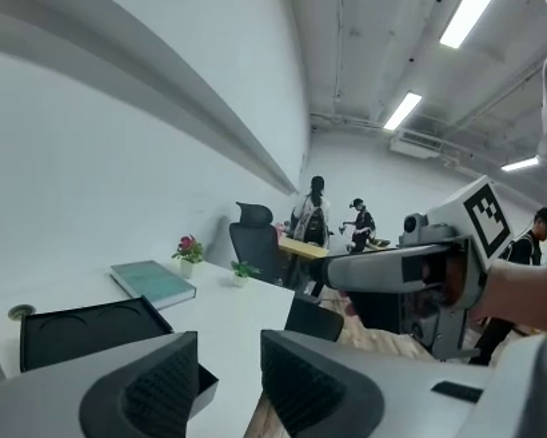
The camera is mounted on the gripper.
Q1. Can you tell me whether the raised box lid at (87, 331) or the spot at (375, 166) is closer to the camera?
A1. The raised box lid at (87, 331)

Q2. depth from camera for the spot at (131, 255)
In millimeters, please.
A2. 628 mm

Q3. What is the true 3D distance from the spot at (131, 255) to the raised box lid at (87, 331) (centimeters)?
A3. 49.1 cm

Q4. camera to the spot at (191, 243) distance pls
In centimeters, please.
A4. 66.4 cm

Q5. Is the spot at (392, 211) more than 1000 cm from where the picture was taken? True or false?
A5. False

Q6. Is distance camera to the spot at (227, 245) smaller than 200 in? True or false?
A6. True

